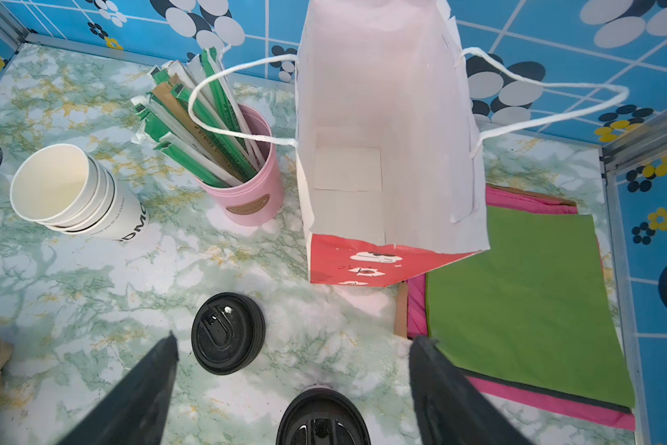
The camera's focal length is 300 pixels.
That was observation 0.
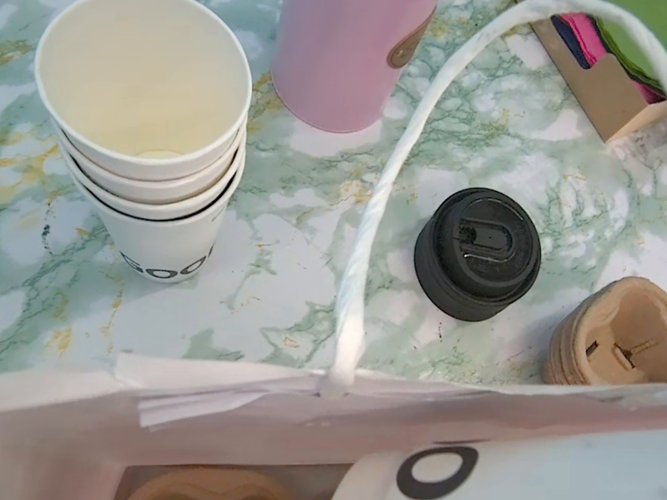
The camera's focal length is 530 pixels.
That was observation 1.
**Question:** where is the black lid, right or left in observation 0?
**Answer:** Left.

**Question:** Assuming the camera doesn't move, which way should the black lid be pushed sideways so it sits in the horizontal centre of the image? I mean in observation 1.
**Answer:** Left.

